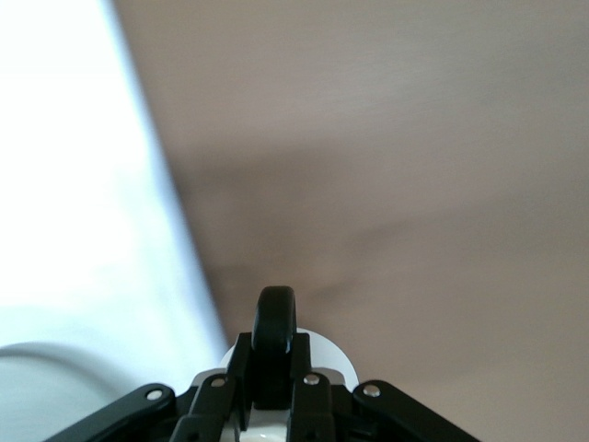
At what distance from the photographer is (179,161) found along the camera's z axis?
0.24 m

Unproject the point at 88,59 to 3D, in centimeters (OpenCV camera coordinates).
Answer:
(-13.2, -10.4, 22.4)

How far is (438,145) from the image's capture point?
9.10 inches

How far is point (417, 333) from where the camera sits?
26.4 cm

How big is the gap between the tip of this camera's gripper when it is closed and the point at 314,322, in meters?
0.10

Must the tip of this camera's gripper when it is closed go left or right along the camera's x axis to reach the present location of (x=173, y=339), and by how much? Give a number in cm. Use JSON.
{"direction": "left", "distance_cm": 8.3}

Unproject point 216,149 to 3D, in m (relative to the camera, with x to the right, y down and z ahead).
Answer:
(-0.053, -0.048, 0.236)

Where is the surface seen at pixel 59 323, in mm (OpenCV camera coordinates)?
(-182, 78, 270)

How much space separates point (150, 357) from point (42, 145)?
171 millimetres

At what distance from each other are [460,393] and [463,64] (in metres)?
0.24

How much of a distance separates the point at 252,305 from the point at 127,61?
0.603 ft

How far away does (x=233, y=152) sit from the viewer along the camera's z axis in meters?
0.24

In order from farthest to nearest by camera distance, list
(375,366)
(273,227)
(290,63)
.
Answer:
(375,366) > (273,227) > (290,63)

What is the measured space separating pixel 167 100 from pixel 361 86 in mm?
125

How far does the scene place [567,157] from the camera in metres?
0.23

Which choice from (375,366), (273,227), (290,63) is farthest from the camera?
(375,366)

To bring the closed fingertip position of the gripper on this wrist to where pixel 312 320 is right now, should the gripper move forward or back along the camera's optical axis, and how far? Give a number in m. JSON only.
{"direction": "forward", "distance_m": 0.100}

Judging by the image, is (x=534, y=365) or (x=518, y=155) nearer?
(x=518, y=155)

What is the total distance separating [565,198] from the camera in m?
0.24

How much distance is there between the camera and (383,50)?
219 mm

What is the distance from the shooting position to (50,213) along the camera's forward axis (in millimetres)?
249

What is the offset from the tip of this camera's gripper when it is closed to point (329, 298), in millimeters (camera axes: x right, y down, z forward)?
(35, -4, 96)

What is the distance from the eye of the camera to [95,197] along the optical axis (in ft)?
0.81

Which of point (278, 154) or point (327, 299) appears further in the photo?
point (327, 299)

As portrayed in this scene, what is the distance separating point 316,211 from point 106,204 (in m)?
0.15

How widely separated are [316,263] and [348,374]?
7.5cm
